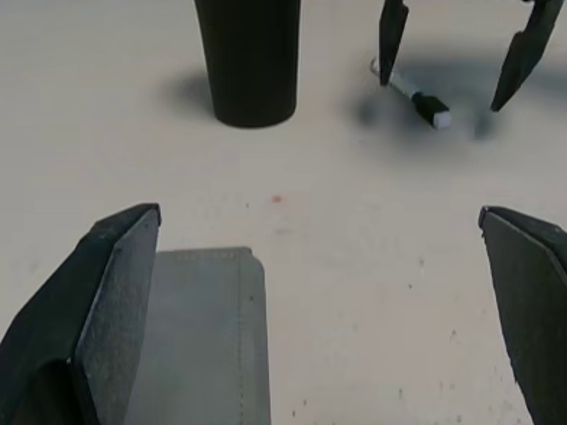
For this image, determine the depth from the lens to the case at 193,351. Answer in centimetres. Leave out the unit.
20.7
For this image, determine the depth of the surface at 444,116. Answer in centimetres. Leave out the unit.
37.6
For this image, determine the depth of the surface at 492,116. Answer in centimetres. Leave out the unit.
39.0
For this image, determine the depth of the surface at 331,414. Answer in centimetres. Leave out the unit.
21.4
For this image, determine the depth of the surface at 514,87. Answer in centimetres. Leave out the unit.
33.1
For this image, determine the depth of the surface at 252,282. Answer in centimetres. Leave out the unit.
23.8
